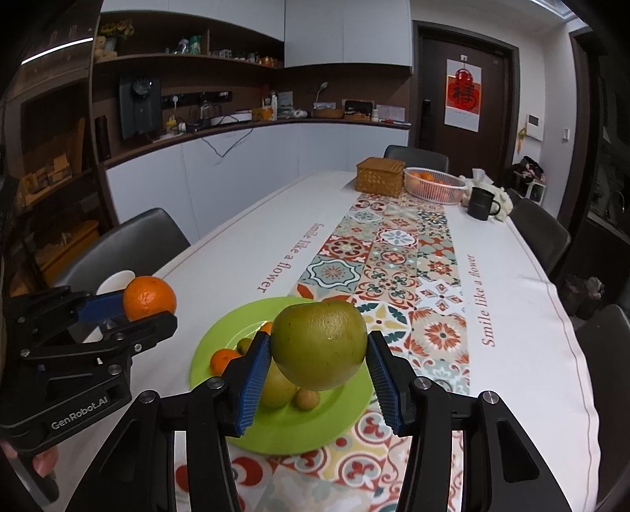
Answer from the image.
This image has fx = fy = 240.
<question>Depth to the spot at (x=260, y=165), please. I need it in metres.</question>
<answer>The depth is 1.456 metres.</answer>
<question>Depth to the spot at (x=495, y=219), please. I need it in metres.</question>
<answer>The depth is 0.704 metres.</answer>
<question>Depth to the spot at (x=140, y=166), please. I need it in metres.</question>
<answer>The depth is 0.707 metres.</answer>
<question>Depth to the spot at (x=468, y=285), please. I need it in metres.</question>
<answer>The depth is 0.405 metres.</answer>
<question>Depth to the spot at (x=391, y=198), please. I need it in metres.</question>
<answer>The depth is 0.780 metres.</answer>
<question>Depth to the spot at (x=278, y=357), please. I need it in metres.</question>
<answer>The depth is 0.103 metres.</answer>
